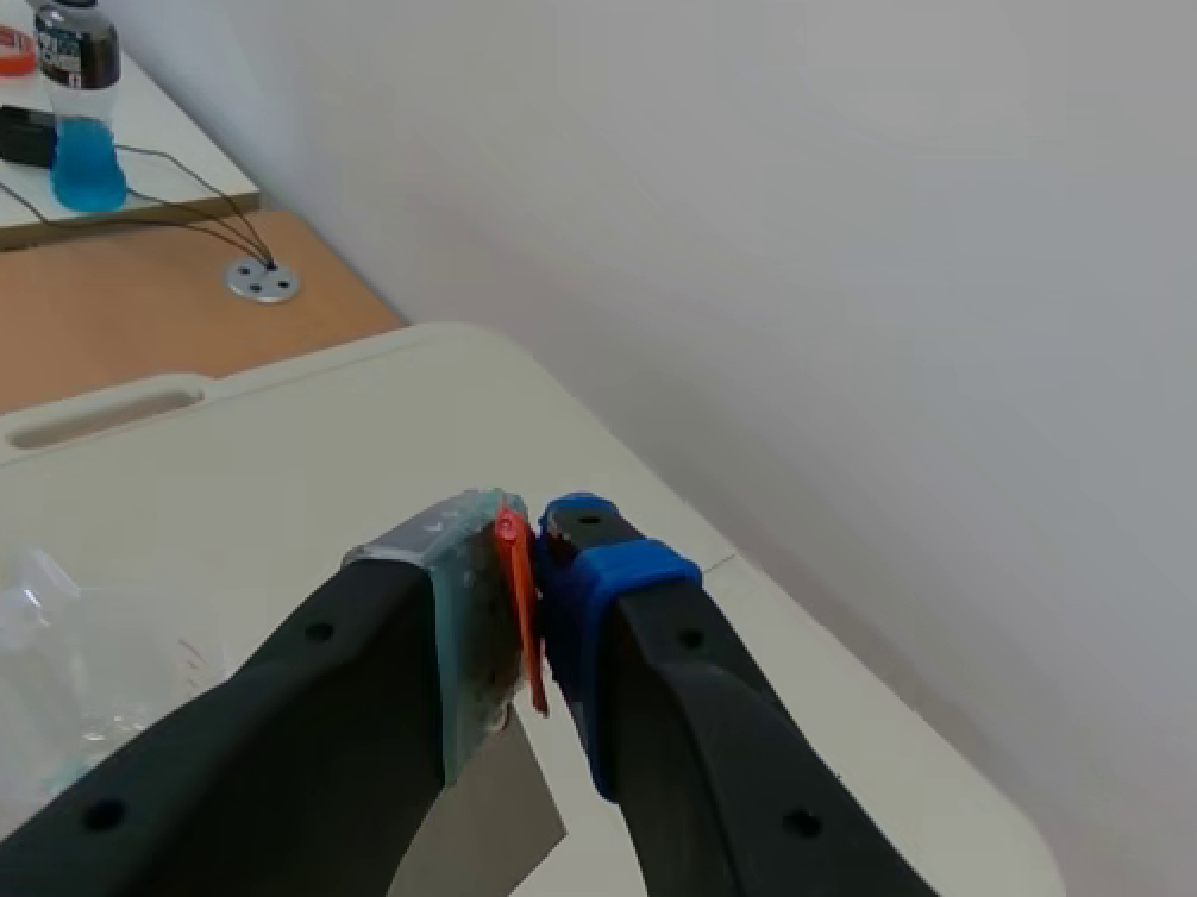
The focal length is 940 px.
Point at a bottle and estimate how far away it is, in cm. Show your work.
Position in the image: (77, 36)
Edge pixels: (50, 91), (117, 89)
Apparent size = sqrt((117 - 50)^2 + (91 - 89)^2) = 67 px
Actual size: about 6.2 cm
Distance from the camera = focal length * actual size / apparent size = 940 * 6.2 / 67 = 87.0 cm
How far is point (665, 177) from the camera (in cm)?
70.7
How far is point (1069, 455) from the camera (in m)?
0.57
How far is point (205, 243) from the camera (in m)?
1.00
